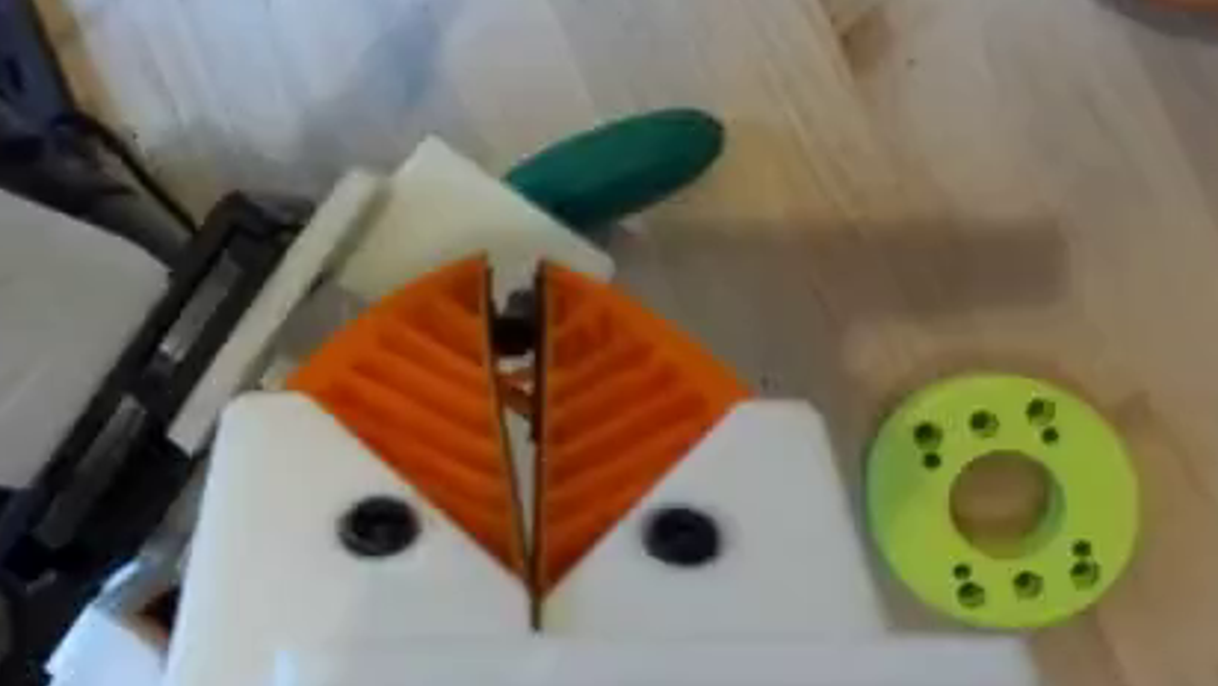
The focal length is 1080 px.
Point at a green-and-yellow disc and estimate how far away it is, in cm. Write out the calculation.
Pixel: (1021, 581)
Endpoints: (867, 502), (1136, 502)
Size in pixels = 1136 - 867 = 269 px
True size ≈ 8.8 cm
Distance from the camera = focal length × true size / size in pixels = 1080 × 8.8 / 269 = 35.3 cm
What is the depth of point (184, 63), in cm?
44.0
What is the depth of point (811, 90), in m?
0.401
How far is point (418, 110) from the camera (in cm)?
42.5
